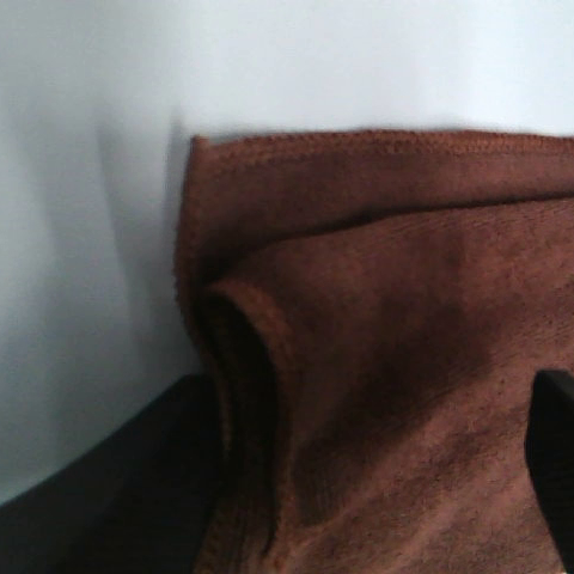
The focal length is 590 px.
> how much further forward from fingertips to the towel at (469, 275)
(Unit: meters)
About 0.043 m.
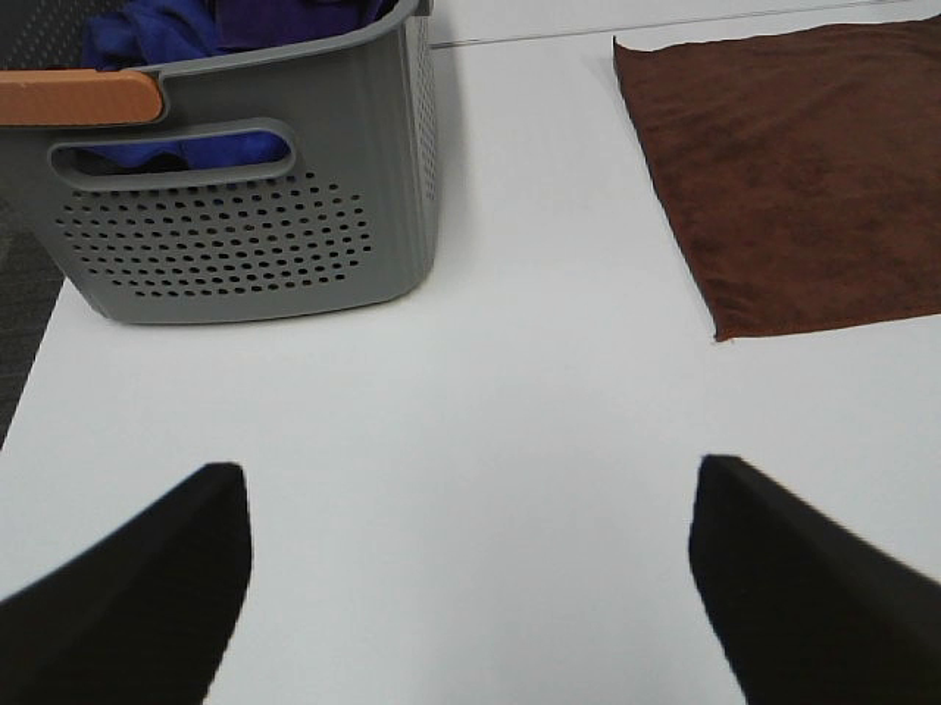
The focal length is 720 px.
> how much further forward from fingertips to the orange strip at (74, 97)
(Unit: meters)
About 0.244 m.
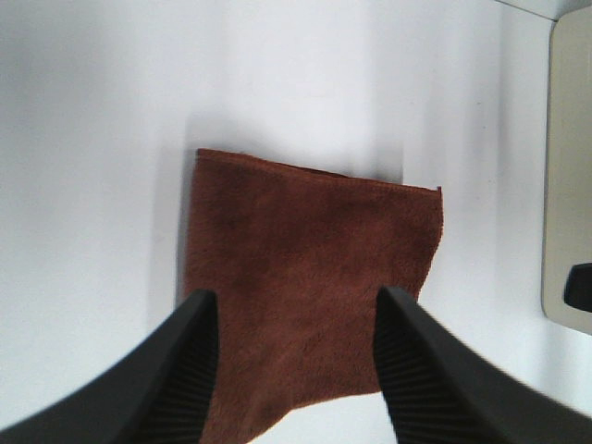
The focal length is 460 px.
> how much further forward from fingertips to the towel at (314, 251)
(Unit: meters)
About 0.145 m.
